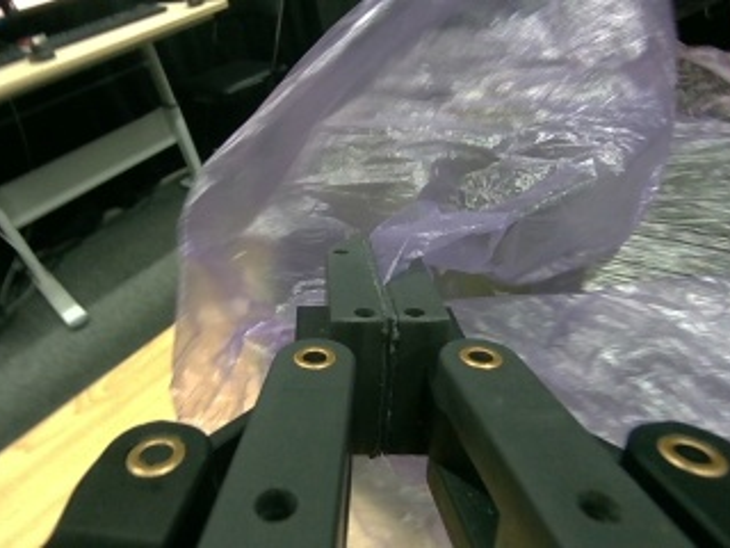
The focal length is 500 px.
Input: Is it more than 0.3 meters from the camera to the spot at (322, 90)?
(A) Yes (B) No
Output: (B) No
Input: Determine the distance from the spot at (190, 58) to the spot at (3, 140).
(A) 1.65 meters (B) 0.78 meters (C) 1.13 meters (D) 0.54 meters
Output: (B) 0.78 meters
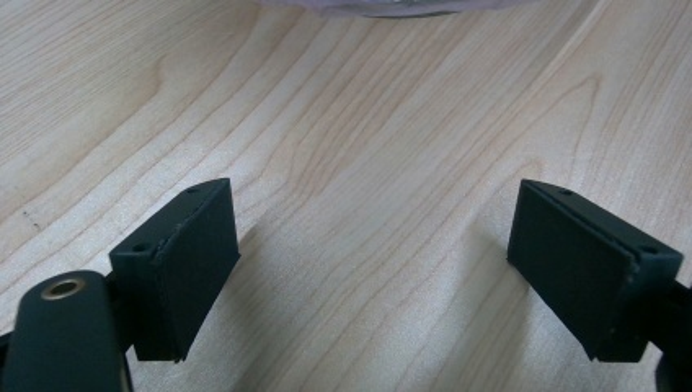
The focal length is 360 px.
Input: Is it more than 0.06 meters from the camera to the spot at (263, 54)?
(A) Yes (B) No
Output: (A) Yes
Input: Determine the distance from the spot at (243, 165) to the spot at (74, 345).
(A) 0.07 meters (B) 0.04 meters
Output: (A) 0.07 meters
